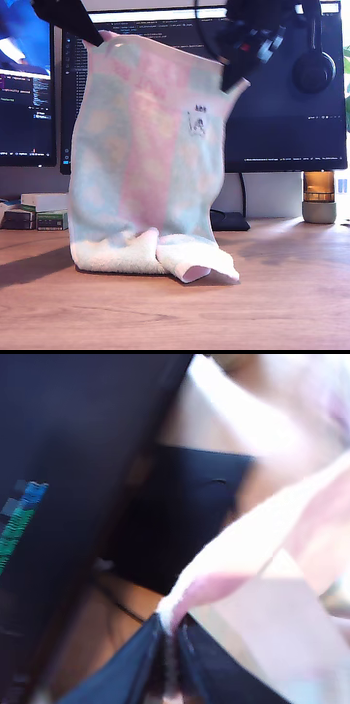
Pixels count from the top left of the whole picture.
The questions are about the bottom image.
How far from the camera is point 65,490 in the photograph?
0.366 meters

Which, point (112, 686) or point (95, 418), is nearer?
point (112, 686)

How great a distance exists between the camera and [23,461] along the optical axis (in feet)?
1.105

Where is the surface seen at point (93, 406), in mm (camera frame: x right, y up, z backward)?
(-70, 104, -372)

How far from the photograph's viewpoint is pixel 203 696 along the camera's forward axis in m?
0.087

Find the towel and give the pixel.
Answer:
(295, 516)

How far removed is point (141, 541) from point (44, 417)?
21.8cm

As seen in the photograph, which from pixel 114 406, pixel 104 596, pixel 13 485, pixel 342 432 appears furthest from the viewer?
pixel 104 596

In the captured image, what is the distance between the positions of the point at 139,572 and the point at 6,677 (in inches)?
7.64

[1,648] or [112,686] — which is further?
[1,648]

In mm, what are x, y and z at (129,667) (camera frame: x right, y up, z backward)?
(-10, -30, -95)

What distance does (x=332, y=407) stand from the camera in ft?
1.540

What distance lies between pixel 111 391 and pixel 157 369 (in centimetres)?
5.8

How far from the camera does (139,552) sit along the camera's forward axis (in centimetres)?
51.9

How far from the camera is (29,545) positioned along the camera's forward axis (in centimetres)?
35.1

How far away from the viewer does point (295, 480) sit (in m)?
0.455

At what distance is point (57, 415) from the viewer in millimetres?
350

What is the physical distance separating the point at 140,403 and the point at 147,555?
0.181 meters
